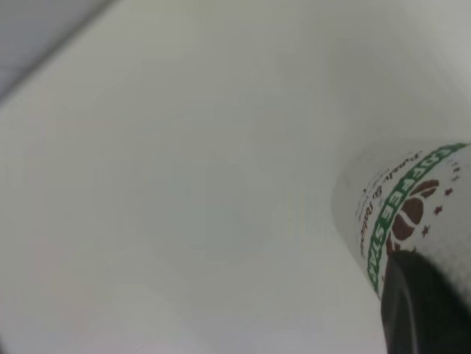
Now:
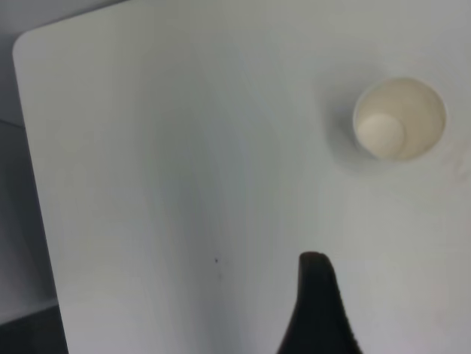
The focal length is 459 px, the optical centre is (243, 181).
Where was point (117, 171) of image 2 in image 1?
[80, 297]
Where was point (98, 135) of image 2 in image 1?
[47, 259]
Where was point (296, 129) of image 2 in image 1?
[265, 192]
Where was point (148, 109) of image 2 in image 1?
[85, 214]
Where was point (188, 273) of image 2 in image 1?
out of view
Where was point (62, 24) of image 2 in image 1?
out of view
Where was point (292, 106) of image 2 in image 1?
[249, 162]
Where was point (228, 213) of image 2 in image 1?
[217, 325]
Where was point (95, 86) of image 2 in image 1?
[24, 202]
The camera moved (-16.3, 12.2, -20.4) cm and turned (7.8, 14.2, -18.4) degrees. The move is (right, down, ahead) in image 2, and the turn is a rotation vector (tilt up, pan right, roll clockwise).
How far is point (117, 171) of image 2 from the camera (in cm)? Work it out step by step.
Match in image 1: (80, 297)
Lens distortion: small
Without the rotation = (80, 297) rotated by (-7.8, -14.2, 18.4) degrees = (-119, 298)
Parallax in x = -119 - 117 = -236 px
Pixels from centre = -119 - 243 = -362 px
Depth = (focal length × move right - pixels from centre × move ahead) / parallax = (459 × (-16.3) - (-362) × (-20.4)) / (-236) = (-7481.7 - 7384.8) / (-236) = -14866.5 / (-236) = 63.0 cm
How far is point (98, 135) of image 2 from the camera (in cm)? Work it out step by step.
Match in image 1: (47, 259)
Lens distortion: small
Without the rotation = (47, 259) rotated by (-7.8, -14.2, 18.4) degrees = (-143, 243)
Parallax in x = -143 - 98 = -241 px
Pixels from centre = -143 - 243 = -386 px
Depth = (focal length × move right - pixels from centre × move ahead) / parallax = (459 × (-16.3) - (-386) × (-20.4)) / (-241) = (-7481.7 - 7874.4) / (-241) = -15356.1 / (-241) = 63.7 cm
